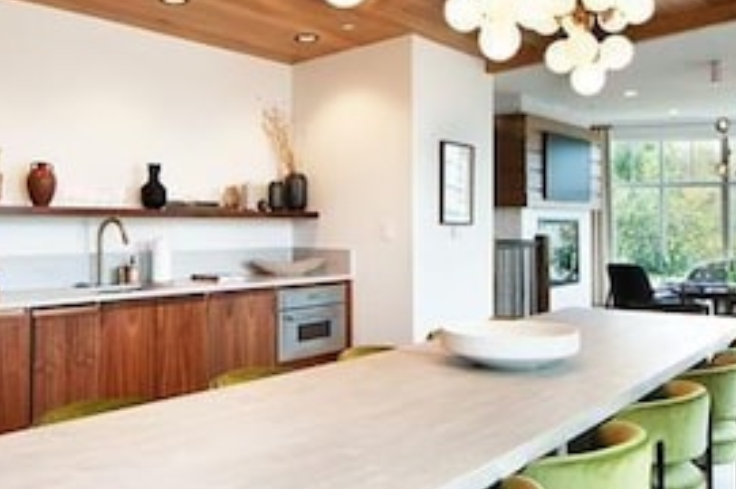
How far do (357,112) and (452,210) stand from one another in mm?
997

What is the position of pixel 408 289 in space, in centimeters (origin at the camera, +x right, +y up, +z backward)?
(27, -32, -543)

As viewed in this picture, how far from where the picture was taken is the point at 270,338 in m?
5.09

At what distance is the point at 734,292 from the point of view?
7920mm

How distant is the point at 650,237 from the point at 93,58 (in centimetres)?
900

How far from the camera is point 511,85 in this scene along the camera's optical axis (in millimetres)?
8174

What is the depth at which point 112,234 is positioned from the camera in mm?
4915

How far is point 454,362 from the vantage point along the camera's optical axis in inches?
99.1

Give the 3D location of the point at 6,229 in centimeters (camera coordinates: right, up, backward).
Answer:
(-206, 8, -438)

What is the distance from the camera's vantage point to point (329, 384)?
7.24 feet

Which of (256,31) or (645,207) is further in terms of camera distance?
(645,207)

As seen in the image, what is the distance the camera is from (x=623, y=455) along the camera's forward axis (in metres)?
1.61

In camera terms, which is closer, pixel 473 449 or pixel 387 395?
pixel 473 449

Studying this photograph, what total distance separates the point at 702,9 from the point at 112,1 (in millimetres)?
3714

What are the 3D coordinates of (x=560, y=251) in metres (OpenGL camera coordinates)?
(2.36, -0.11, -9.72)

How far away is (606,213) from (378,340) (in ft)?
21.1

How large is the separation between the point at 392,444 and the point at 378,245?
4048mm

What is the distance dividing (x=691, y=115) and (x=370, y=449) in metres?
9.84

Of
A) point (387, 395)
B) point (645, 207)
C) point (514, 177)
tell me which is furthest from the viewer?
point (645, 207)

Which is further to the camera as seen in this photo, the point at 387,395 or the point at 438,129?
the point at 438,129

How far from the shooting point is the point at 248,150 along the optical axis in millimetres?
5834

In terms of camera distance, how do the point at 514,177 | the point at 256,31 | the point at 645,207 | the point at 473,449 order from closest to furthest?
the point at 473,449, the point at 256,31, the point at 514,177, the point at 645,207

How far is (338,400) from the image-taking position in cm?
199
